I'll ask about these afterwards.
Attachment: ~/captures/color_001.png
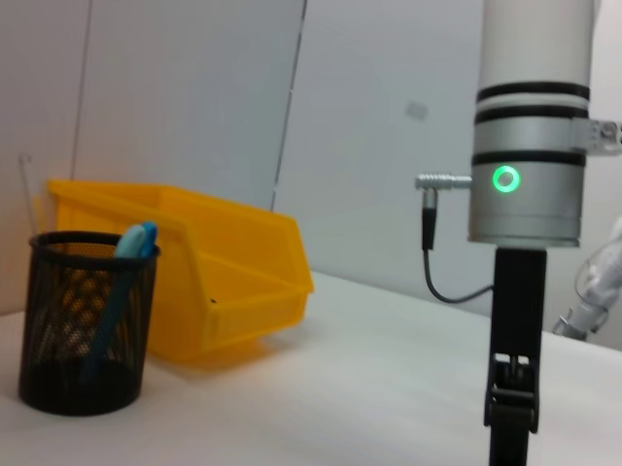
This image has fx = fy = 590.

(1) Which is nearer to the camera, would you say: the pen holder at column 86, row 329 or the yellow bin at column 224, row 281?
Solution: pen holder
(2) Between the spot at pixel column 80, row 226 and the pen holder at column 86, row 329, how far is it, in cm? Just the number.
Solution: 18.4
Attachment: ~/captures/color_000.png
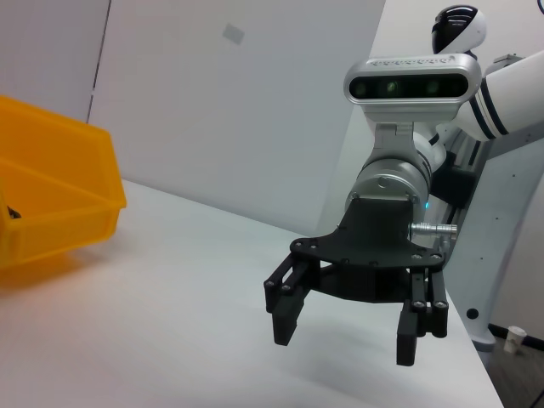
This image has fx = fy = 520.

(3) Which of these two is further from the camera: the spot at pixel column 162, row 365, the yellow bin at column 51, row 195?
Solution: yellow bin at column 51, row 195
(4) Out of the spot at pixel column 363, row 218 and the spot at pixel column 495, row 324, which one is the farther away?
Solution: spot at pixel column 495, row 324
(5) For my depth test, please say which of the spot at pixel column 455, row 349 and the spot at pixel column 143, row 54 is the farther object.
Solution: spot at pixel column 143, row 54
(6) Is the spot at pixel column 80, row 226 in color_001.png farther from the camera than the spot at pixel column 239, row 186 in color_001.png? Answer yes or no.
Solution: No.
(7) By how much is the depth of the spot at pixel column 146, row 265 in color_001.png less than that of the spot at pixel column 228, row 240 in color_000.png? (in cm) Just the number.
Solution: 29.7
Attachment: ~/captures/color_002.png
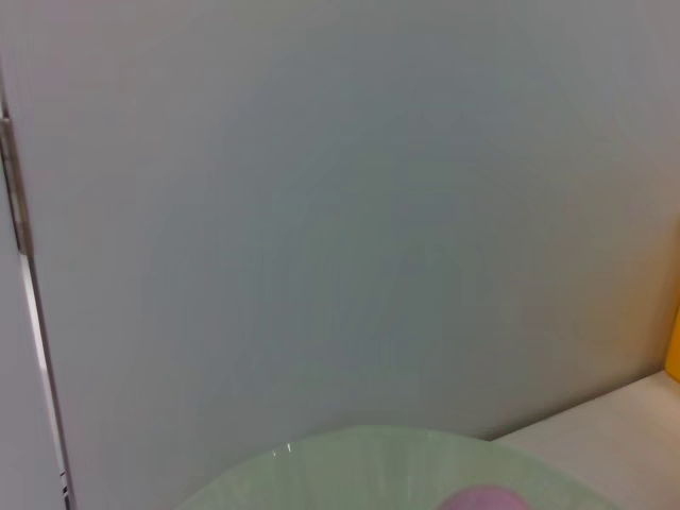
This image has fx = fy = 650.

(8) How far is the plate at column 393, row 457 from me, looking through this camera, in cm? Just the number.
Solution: 30.1
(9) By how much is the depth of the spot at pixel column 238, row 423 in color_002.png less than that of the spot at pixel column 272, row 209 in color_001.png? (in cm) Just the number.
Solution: 63.9
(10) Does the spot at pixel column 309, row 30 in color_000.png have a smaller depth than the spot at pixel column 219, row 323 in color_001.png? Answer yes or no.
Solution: No.
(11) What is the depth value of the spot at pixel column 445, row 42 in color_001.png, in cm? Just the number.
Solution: 81.1
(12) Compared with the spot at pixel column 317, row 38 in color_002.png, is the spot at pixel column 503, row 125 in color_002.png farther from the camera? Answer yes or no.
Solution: Yes.
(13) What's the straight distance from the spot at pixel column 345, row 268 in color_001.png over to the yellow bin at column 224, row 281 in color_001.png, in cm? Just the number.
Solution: 33.6
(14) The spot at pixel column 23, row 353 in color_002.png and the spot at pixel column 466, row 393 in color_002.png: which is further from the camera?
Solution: spot at pixel column 466, row 393 in color_002.png
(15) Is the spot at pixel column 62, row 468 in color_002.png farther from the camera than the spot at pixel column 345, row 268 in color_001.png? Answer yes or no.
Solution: No.
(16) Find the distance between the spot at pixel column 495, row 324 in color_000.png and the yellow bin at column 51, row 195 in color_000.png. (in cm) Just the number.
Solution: 254.9
